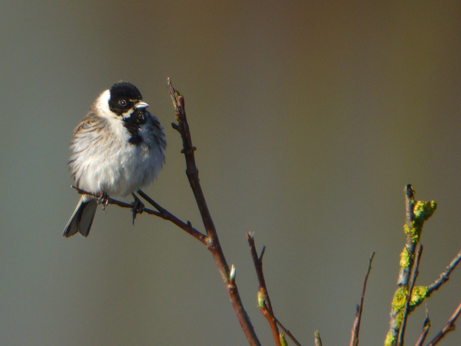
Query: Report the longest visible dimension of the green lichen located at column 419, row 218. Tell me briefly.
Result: Estimated 1.2 inches.
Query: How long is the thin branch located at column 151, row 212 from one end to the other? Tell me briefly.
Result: That's around 4.6 inches.
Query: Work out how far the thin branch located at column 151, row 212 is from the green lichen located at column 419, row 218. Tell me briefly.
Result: Straight line: 9.1 inches.
